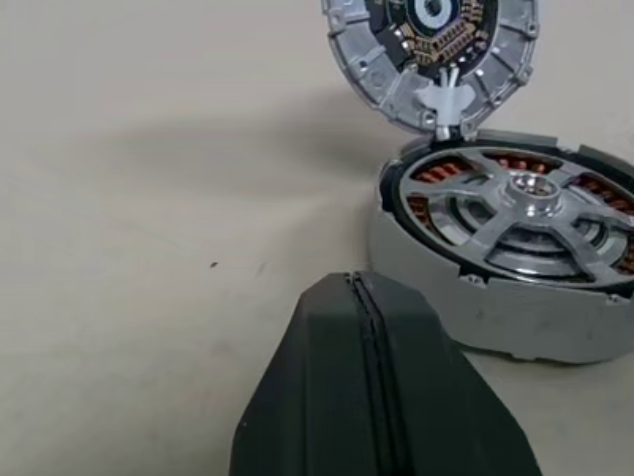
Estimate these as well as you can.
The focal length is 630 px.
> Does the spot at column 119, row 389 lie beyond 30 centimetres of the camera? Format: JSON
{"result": false}
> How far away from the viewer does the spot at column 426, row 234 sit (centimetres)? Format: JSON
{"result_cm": 17.2}
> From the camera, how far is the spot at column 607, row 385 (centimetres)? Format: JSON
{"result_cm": 15.9}
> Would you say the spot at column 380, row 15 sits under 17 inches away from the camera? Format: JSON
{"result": true}
